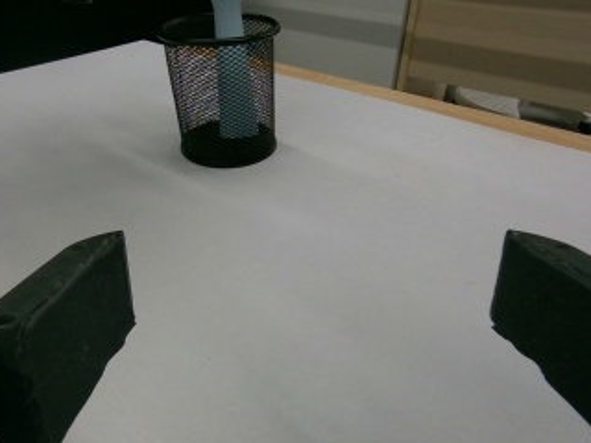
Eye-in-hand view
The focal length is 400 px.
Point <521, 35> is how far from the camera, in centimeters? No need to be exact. 122 centimetres
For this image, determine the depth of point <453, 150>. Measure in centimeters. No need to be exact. 35 centimetres
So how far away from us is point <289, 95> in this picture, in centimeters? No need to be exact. 45 centimetres
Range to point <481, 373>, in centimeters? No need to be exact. 18 centimetres
